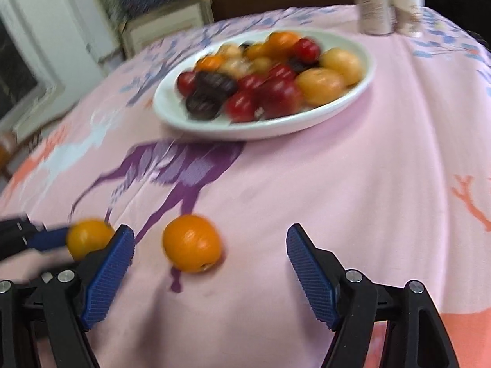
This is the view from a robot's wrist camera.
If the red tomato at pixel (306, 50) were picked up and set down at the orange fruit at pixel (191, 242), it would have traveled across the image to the left.
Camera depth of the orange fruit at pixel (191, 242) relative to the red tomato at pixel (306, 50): closer.
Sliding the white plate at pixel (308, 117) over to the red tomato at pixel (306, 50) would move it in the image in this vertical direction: up.
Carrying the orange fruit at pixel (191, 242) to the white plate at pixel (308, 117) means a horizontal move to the right in the frame.
